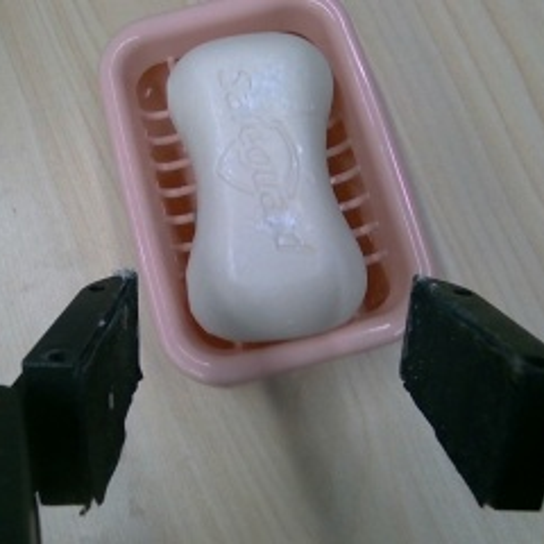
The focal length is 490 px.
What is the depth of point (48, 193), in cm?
18.6
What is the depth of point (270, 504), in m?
0.16
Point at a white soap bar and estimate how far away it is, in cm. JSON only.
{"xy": [275, 266], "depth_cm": 13.1}
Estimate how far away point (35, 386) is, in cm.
6.7
